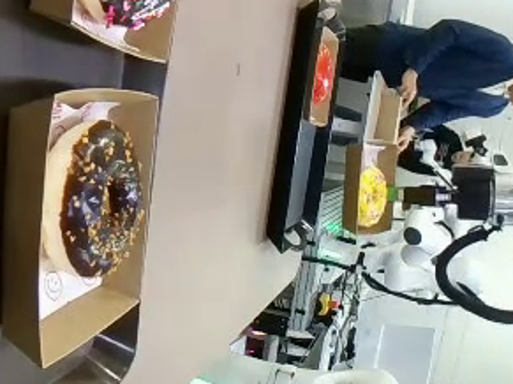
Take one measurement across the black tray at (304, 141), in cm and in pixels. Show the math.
True span ≈ 40.4 cm
Opposite edges: (286, 250), (325, 1)
Span in pixels = √((325 - 286)² + (250 - 1)²) = 252 px
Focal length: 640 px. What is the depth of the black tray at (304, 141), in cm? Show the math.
Depth = focal length × true span / span in pixels = 640 × 40.4 / 252 = 102.6 cm
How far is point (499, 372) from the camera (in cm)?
456.0
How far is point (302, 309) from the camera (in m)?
2.770
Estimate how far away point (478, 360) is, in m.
4.580
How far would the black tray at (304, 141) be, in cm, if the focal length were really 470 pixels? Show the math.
Depth = focal length × true span / span in pixels = 470 × 40.4 / 252 = 75.3 cm
